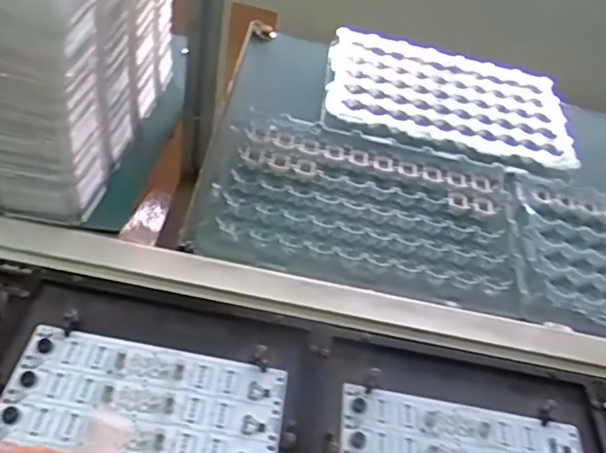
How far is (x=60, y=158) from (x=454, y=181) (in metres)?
0.43

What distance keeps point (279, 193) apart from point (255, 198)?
2.6cm

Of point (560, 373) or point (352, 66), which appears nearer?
point (560, 373)

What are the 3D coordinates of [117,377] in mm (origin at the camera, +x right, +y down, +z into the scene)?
(-149, 121, 459)

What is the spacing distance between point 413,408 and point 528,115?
1.680 ft

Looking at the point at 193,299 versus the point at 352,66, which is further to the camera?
the point at 352,66

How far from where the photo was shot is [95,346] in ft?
1.55

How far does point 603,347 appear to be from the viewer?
1.875 ft

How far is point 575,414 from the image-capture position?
514 millimetres

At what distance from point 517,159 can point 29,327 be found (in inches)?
23.80

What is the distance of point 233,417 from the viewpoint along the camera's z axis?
1.490 feet

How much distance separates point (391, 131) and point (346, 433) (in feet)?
1.32

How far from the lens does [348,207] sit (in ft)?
2.01

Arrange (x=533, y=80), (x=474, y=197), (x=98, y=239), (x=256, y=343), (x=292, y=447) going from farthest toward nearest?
(x=533, y=80) > (x=474, y=197) > (x=98, y=239) > (x=256, y=343) > (x=292, y=447)

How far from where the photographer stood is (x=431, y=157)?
70.9 cm

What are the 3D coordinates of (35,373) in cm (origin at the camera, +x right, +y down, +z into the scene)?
(-20.9, 11.5, 44.8)

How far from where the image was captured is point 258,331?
50.7 cm

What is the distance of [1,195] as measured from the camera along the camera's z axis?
535mm

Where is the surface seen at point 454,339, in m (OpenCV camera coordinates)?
(0.143, 0.107, 0.541)

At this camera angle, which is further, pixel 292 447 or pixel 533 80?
pixel 533 80

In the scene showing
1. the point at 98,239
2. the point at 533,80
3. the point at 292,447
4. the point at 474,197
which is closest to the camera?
the point at 292,447

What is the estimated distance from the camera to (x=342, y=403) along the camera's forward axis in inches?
19.01

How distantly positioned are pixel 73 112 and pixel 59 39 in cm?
7.0
